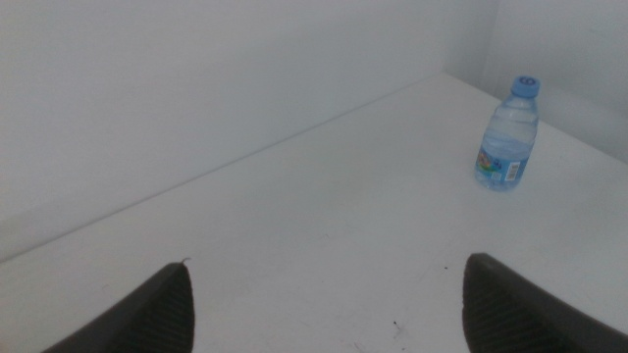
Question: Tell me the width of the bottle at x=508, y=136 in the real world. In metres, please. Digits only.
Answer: 0.063

